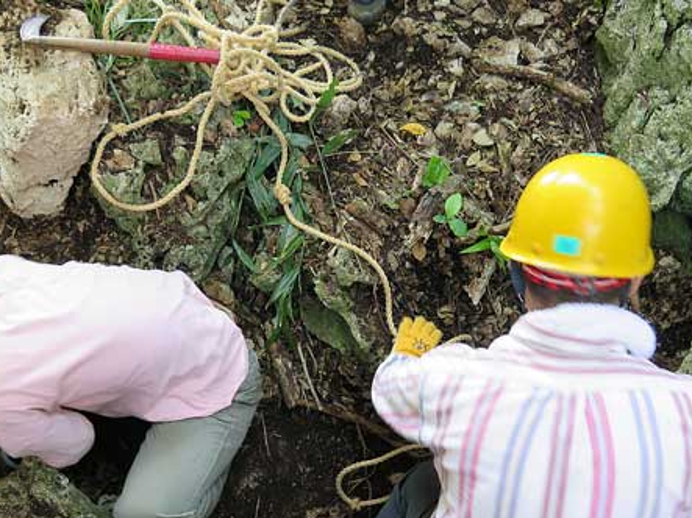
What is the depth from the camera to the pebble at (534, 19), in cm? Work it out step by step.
Opposite edges: (516, 20), (548, 15)
Actual size parallel to the image plane ≈ 12.5 cm
Size in pixels = √((548 - 516)² + (20 - 15)²) = 32 px
Focal length ≈ 770 px
Distance from the camera = focal length · actual size / size in pixels = 770 · 12.5 / 32 = 300.8 cm
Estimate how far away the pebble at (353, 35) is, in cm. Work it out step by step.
Opposite edges: (350, 17), (350, 50)
Actual size parallel to the image plane ≈ 13.3 cm
Size in pixels = 50 - 17 = 33 px
Distance from the camera = focal length · actual size / size in pixels = 770 · 13.3 / 33 = 310.3 cm
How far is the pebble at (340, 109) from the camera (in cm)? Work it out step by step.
Opposite edges: (349, 95), (328, 126)
Actual size parallel to the image plane ≈ 14.2 cm
Size in pixels = √((349 - 328)² + (126 - 95)²) = 37 px
Distance from the camera = focal length · actual size / size in pixels = 770 · 14.2 / 37 = 295.5 cm
